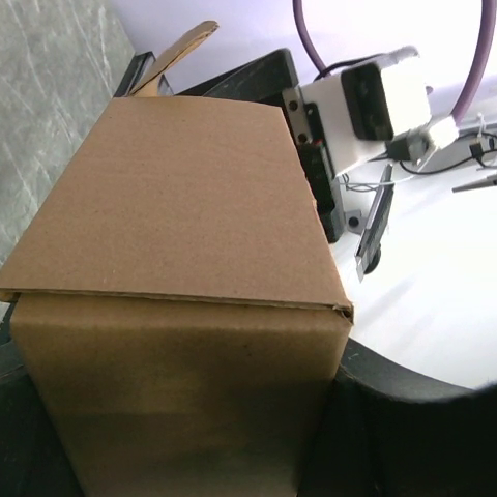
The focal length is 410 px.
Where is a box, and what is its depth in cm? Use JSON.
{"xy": [181, 320], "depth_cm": 6.6}
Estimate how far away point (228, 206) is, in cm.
8.8
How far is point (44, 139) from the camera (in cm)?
43.6
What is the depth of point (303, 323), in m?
0.066
